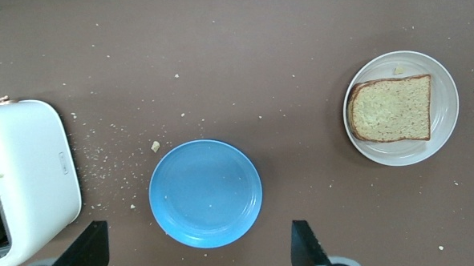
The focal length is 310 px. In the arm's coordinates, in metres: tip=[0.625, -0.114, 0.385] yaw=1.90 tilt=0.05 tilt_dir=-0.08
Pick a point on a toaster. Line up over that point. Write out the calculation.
Toaster: pixel (21, 192)
Where the gripper would land: (219, 116)
Error right in the picture ~ -0.261 m
Error up in the picture ~ -0.074 m
Picture right, in the arm's axes = (cos(yaw), sin(yaw)) = (cos(1.90), sin(1.90)) = (-0.323, 0.946)
Picture up, in the arm's axes = (-sin(yaw), cos(yaw)) = (-0.946, -0.323)
Move = error right * picture right + error up * picture up = -0.261 * (-0.323, 0.946) + (-0.074) * (-0.946, -0.323) = (0.154, -0.223) m
Target = tip + move = (0.625, -0.114) + (0.154, -0.223) = (0.779, -0.337) m
Distance to move = sqrt(0.154**2 + (-0.223)**2) = 0.271 m
Lined up already (within 0.02 m)? 0.271 >= 0.02, so no
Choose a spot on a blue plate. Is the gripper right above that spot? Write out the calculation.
Blue plate: pixel (206, 191)
Where the gripper would land: (219, 116)
Error right in the picture ~ -0.026 m
Error up in the picture ~ -0.135 m
Picture right, in the arm's axes = (cos(yaw), sin(yaw)) = (cos(1.90), sin(1.90)) = (-0.323, 0.946)
Picture up, in the arm's axes = (-sin(yaw), cos(yaw)) = (-0.946, -0.323)
Move = error right * picture right + error up * picture up = -0.026 * (-0.323, 0.946) + (-0.135) * (-0.946, -0.323) = (0.136, 0.019) m
Target = tip + move = (0.625, -0.114) + (0.136, 0.019) = (0.761, -0.095) m
Distance to move = sqrt(0.136**2 + 0.019**2) = 0.137 m
Lined up (within 0.02 m)? 0.137 >= 0.02, so no
